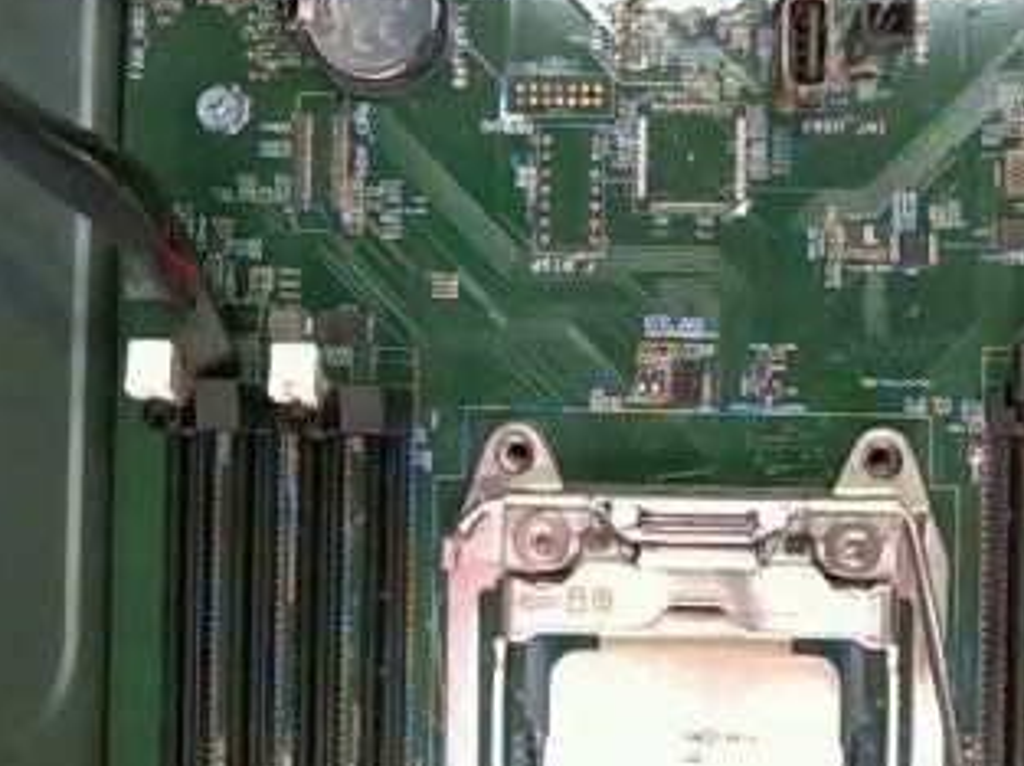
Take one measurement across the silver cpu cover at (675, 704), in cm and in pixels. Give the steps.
Actual span ~ 7.3 cm
Opposite edges: (446, 707), (933, 701)
Apparent span = sqrt((933 - 446)**2 + (707 - 701)**2) = 487 px
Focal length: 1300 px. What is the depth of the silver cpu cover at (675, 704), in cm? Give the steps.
Distance from the camera = focal length * actual span / apparent span = 1300 * 7.3 / 487 = 19.5 cm
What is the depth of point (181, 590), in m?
0.193
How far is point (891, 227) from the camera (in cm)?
19.5
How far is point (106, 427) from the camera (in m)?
0.195
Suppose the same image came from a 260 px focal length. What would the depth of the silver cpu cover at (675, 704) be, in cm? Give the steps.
Distance from the camera = focal length * actual span / apparent span = 260 * 7.3 / 487 = 3.9 cm
